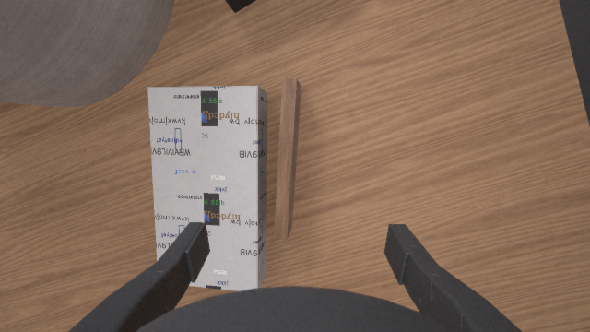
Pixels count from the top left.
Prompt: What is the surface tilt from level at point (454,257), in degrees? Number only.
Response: 0

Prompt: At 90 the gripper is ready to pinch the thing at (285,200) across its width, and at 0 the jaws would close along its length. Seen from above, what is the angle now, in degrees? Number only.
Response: 87

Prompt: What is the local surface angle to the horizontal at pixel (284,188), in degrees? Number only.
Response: 0

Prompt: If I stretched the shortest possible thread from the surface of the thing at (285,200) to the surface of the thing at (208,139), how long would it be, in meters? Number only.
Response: 0.011

